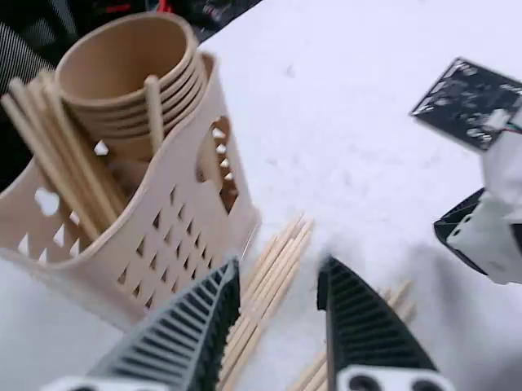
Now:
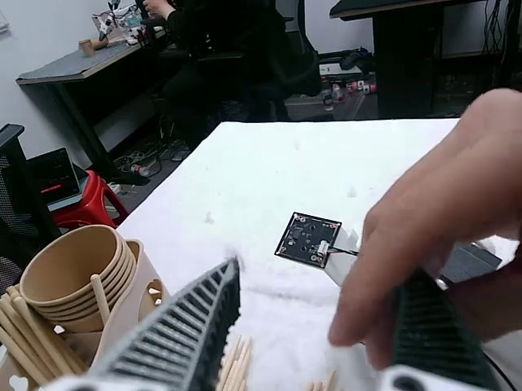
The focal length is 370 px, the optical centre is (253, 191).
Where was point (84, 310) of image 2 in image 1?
[131, 128]
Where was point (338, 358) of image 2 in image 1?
[419, 270]
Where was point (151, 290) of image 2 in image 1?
[215, 131]
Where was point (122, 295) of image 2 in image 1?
[181, 123]
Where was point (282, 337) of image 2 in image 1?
[353, 228]
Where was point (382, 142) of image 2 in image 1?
out of view
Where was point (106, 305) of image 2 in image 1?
[159, 128]
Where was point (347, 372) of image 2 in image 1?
[425, 288]
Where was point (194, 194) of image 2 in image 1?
[278, 38]
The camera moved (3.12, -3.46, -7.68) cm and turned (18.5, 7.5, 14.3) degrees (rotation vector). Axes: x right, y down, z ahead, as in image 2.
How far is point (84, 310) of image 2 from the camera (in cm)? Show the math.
Match in image 1: (131, 128)
Lens distortion: small
With the camera's turn undone = (131, 128) rotated by (-18.5, -7.5, -14.3) degrees = (76, 288)
Shift in y = 288 − 310 = -22 px
Pixels from centre = 288 − 191 = 97 px
Depth = (focal length × move down − pixels from centre × move ahead) ÷ shift = (370 × (-3.46) − 97 × (-7.68)) ÷ (-22) = (-1280.2 − (-744.96)) ÷ (-22) = -535.24 ÷ (-22) = 24.3 cm
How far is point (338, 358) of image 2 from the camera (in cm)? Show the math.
Match in image 1: (419, 270)
Lens distortion: small
With the camera's turn undone = (419, 270) rotated by (-18.5, -7.5, -14.3) degrees = (409, 357)
Shift in x = 409 − 338 = 71 px
Pixels from centre = 409 − 253 = 156 px
Depth = (focal length × move right − pixels from centre × move ahead) ÷ shift = (370 × 3.12 − 156 × (-7.68)) ÷ 71 = (1154.4 − (-1198.08)) ÷ 71 = 2352.48 ÷ 71 = 33.1 cm
